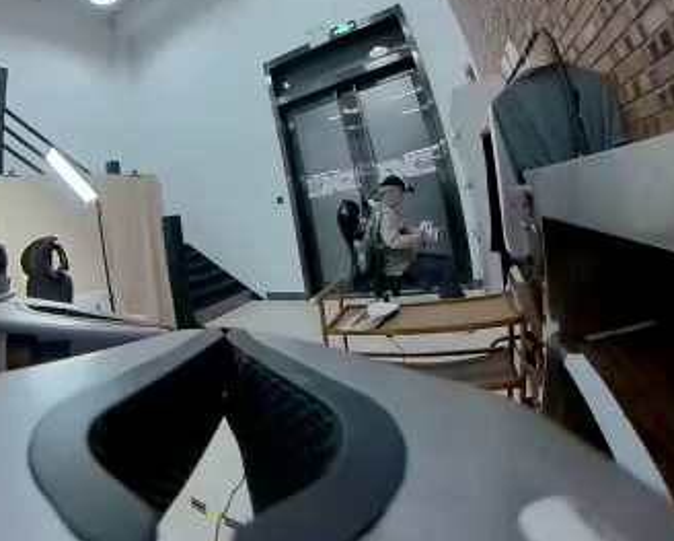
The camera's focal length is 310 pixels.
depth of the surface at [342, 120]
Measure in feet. 12.0 feet
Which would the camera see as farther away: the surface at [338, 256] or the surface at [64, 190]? the surface at [338, 256]
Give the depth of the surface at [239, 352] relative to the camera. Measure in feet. 0.3 feet
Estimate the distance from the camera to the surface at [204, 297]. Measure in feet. 12.2 feet
